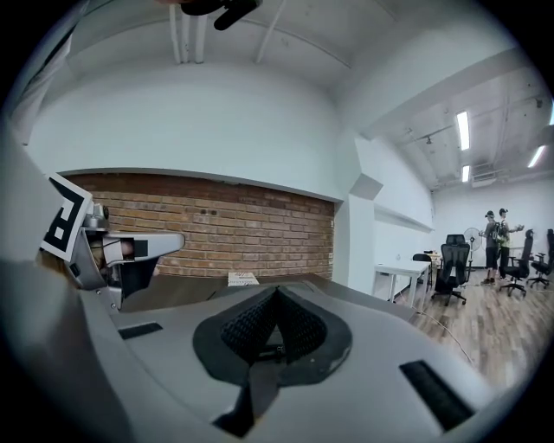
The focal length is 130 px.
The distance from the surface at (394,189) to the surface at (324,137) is 1431 mm.
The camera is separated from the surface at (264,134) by 877 mm.
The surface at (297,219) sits 1063 mm from the camera.
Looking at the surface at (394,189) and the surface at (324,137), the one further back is the surface at (394,189).
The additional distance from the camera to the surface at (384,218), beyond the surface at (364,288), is 546 mm.
